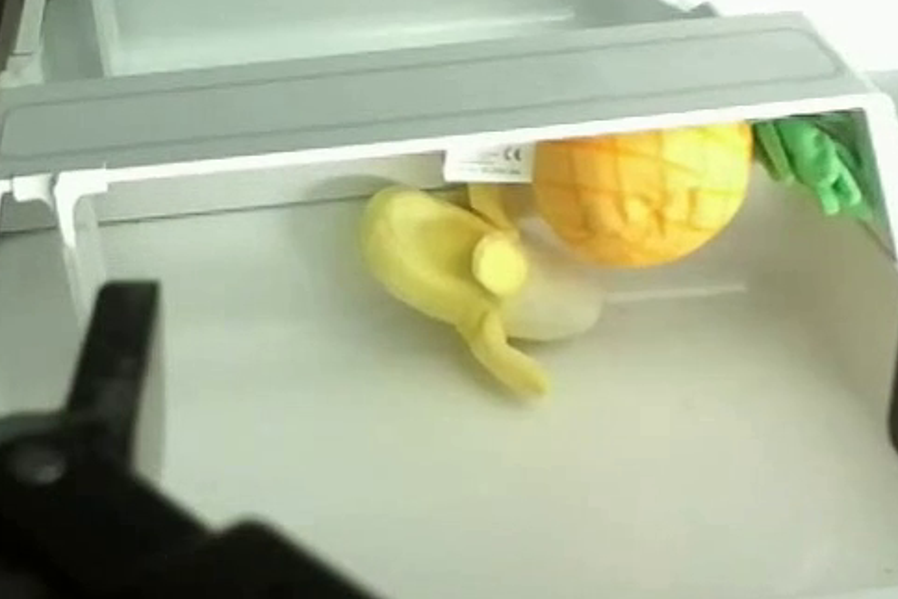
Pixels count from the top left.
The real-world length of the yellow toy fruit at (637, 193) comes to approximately 9.2 cm.
